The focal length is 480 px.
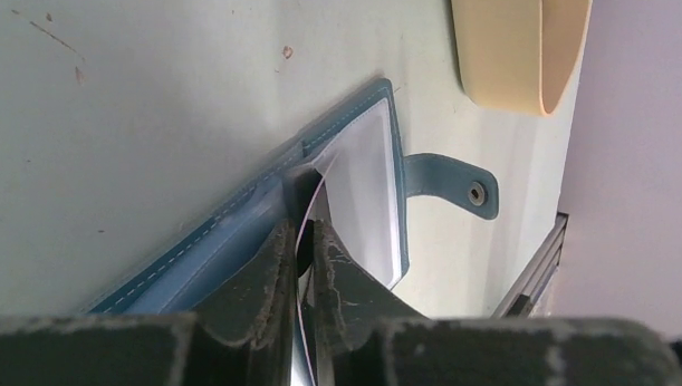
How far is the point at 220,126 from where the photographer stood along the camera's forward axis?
0.128m

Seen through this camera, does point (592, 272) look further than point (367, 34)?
Yes

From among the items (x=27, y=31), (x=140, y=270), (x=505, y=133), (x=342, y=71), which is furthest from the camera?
(x=505, y=133)

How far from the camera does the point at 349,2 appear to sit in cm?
16.4

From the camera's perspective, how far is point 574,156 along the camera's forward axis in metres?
0.668

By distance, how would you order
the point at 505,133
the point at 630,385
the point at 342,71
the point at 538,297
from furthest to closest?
the point at 538,297 > the point at 505,133 > the point at 342,71 > the point at 630,385

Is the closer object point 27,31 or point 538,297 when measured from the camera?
point 27,31

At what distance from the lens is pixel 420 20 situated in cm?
20.9

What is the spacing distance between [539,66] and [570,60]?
0.087 m

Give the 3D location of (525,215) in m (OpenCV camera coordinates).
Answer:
(0.176, 0.021, 0.475)

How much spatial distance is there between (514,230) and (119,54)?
40.8 cm

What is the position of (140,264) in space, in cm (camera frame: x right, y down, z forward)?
(-5.0, 1.8, 11.6)

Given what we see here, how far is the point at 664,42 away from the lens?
57.2 centimetres

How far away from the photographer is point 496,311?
45.8 cm

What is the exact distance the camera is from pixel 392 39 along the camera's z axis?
0.635 ft

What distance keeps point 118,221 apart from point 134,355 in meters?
0.086

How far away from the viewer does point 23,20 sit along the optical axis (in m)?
0.082

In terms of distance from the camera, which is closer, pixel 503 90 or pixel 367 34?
pixel 367 34

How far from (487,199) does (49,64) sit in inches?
6.81

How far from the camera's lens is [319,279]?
3.87 inches

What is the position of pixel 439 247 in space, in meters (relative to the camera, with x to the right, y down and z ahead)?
(0.058, 0.032, 0.291)

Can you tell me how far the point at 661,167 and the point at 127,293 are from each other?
0.675m

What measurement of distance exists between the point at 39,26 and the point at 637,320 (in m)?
0.789
